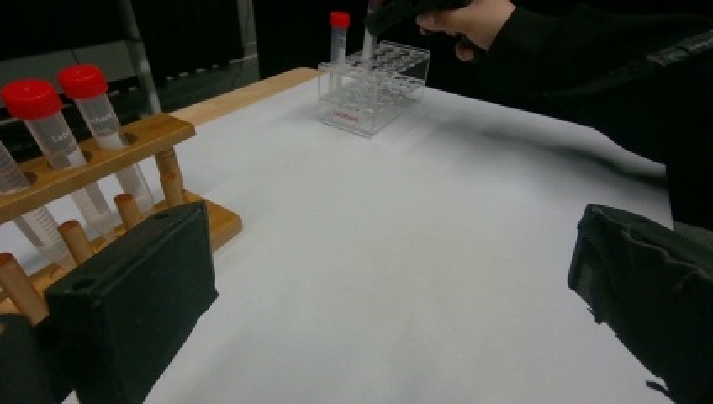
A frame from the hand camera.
So is the spot at pixel <436, 169> further from the camera than 200 millimetres, would you say? Format: JSON
=> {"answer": true}
When you look at this picture and think about how far things are from the camera, which would you say is nearer, the spot at pixel <431, 347> or the spot at pixel <557, 74>? Format: JSON
=> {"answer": "spot at pixel <431, 347>"}
Depth to the spot at pixel <328, 335>, please. [mm] Format: JSON
=> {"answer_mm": 228}
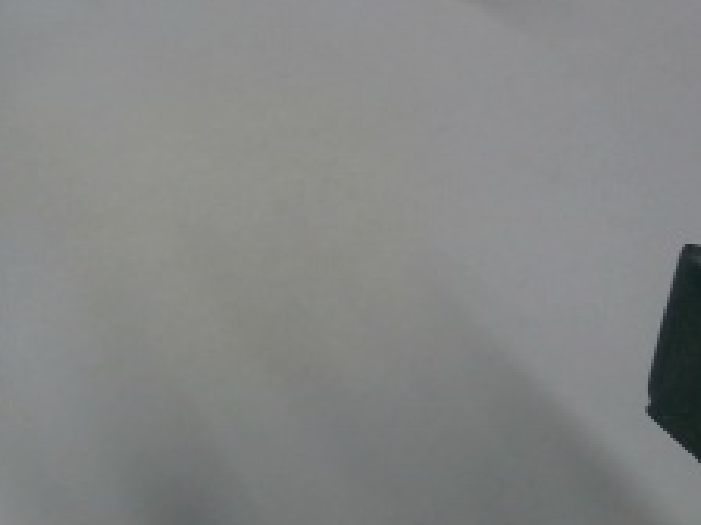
So is the spot at pixel <57, 464> further from the camera than 96 millimetres, would you say? Format: JSON
=> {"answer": true}
When you look at this picture and think about how far things are from the camera, which would you say is nearer, the spot at pixel <167, 335> or the spot at pixel <577, 76>? Format: JSON
=> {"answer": "spot at pixel <167, 335>"}
Depth to the spot at pixel <158, 339>, please. [mm] Format: JSON
=> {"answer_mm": 191}
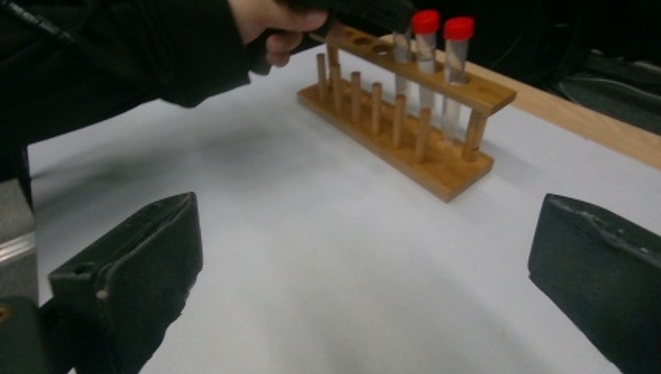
So is the spot at pixel <562, 335> further from the camera than 500 millimetres, would you say? Format: JSON
=> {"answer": false}
When you look at this picture and think about how far things are from the camera, which would you say is nearer, the spot at pixel <566, 298> or the spot at pixel <563, 88>? Format: JSON
=> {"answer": "spot at pixel <566, 298>"}
Depth to the spot at pixel <593, 38>, please. [mm] Format: JSON
=> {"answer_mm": 1585}
